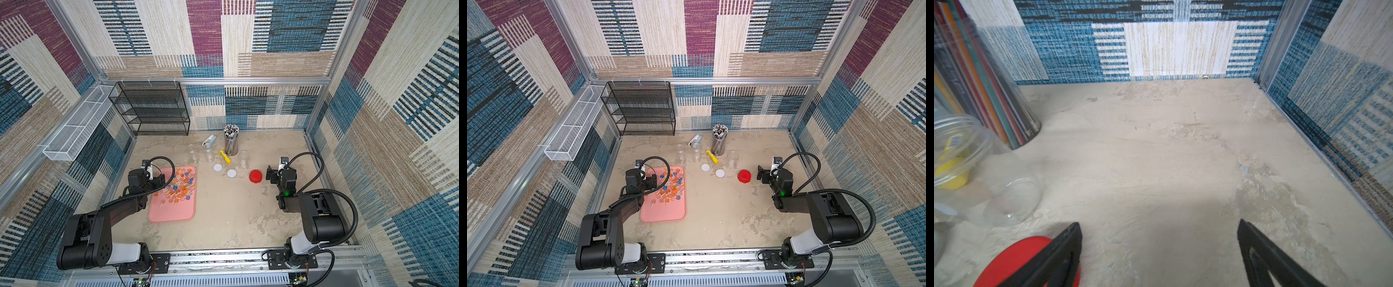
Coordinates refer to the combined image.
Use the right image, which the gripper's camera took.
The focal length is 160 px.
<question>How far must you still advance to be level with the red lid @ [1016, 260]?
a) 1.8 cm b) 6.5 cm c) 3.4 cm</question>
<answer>a) 1.8 cm</answer>
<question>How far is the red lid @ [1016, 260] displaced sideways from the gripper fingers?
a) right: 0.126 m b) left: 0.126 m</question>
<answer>b) left: 0.126 m</answer>
